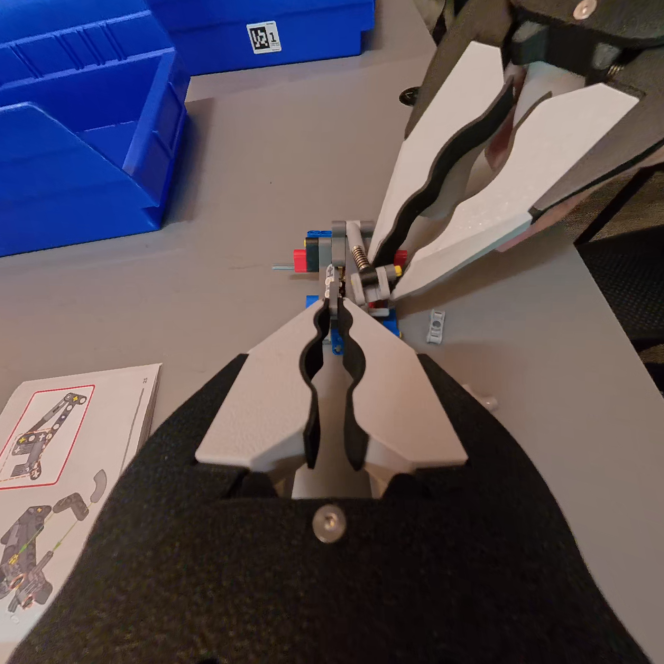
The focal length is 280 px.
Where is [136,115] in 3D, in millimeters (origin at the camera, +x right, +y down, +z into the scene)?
(-226, -250, 322)

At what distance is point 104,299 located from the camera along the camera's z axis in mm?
220

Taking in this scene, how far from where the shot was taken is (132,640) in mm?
38

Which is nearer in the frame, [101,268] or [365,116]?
[101,268]

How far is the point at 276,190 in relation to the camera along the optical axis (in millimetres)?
249

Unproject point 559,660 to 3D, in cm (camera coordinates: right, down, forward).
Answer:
(3.0, 4.3, 3.7)

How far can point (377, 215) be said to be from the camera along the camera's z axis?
8.73 inches

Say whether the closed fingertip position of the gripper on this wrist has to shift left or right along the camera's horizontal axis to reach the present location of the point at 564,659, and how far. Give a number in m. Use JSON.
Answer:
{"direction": "right", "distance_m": 0.031}

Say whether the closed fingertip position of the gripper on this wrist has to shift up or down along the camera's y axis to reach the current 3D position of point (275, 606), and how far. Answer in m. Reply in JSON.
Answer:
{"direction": "down", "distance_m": 0.055}

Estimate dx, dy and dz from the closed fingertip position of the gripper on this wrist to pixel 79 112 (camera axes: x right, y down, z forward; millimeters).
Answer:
(-285, -233, 162)

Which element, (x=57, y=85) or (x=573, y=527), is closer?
(x=573, y=527)

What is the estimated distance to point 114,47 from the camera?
275mm

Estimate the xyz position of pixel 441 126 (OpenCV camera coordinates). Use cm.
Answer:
(4.7, -8.8, 12.0)

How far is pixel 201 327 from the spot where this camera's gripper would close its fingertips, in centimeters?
10.3

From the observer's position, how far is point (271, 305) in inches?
7.80

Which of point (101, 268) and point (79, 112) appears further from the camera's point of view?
point (79, 112)

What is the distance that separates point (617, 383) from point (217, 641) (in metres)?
0.202

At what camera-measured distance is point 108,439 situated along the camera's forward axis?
166 millimetres

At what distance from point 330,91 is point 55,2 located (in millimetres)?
254

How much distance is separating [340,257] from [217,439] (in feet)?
0.375

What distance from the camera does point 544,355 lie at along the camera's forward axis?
16.0 centimetres

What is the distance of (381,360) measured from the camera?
94 millimetres

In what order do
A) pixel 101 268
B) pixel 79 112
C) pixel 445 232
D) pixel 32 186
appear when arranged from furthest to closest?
pixel 79 112 > pixel 101 268 > pixel 32 186 > pixel 445 232

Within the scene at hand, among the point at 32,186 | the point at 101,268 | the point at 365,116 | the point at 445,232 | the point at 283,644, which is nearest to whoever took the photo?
the point at 283,644

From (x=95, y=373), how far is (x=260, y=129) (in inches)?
10.84

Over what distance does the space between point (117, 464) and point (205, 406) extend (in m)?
0.131

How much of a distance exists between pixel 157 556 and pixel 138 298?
0.218 metres
